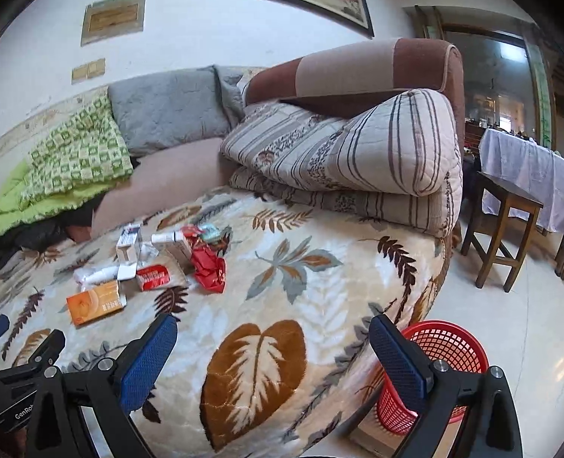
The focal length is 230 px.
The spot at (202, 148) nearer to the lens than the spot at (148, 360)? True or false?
false
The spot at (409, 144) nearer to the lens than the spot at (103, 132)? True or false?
true
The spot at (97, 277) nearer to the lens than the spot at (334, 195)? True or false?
true
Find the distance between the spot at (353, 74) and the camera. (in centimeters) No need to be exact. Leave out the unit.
59
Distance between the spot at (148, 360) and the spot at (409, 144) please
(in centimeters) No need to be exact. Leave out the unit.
40
